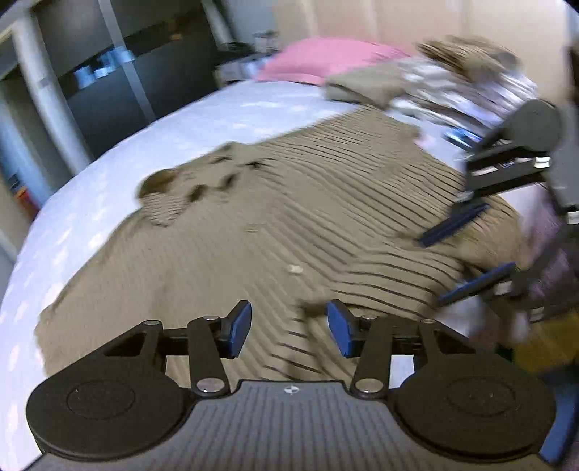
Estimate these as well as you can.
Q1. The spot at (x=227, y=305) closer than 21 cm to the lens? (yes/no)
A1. no

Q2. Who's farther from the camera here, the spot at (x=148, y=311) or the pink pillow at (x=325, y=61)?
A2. the pink pillow at (x=325, y=61)

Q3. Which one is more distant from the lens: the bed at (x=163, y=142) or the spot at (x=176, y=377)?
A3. the bed at (x=163, y=142)

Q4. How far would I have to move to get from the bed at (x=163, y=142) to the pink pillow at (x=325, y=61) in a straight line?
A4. about 71.5 cm

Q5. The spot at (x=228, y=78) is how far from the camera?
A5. about 171.3 cm

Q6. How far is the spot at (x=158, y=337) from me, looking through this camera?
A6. about 7.9 cm

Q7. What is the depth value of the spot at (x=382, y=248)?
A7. about 27.0 cm

